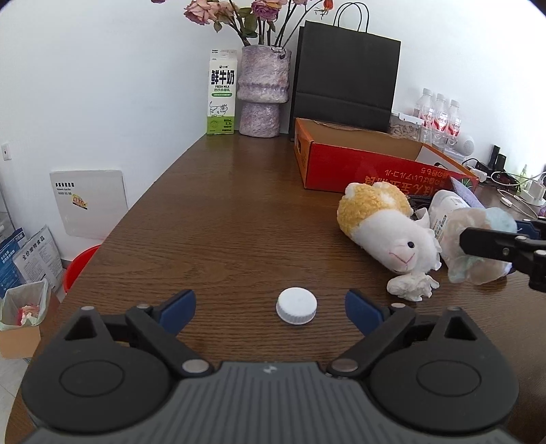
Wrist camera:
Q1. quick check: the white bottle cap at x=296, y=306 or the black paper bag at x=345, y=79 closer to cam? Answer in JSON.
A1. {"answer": "white bottle cap"}

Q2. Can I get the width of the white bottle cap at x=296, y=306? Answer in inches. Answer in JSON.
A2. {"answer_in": 1.2}

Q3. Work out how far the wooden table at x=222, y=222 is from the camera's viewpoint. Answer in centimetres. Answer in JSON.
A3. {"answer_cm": 27.9}

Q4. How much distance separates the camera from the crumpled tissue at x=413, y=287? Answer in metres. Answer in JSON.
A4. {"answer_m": 0.182}

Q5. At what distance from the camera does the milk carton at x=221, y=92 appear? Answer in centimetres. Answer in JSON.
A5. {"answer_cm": 57.0}

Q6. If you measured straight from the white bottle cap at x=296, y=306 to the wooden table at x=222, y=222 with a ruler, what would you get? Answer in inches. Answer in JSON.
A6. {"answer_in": 5.5}

